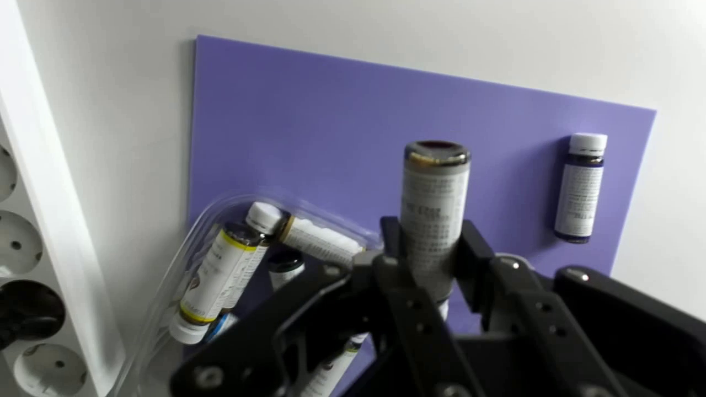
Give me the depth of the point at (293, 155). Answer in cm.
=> Roughly 27.0 cm
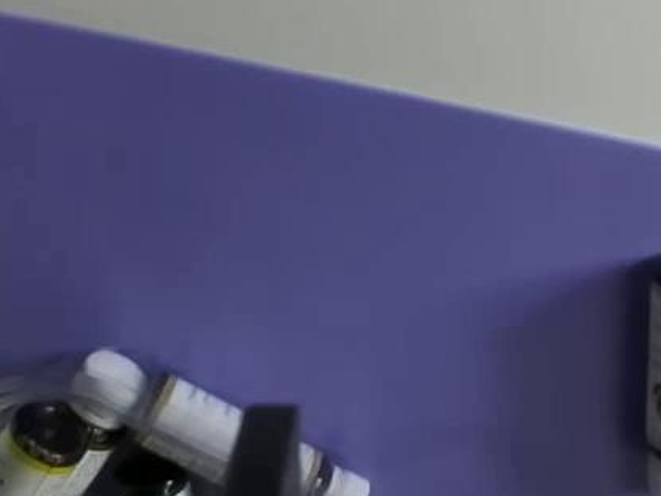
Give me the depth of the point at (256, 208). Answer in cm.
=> Roughly 35.4 cm
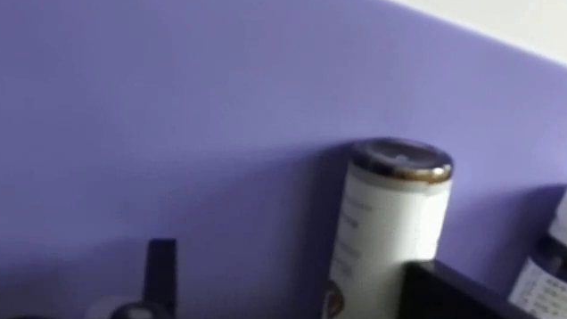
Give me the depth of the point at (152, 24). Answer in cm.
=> Roughly 15.4 cm
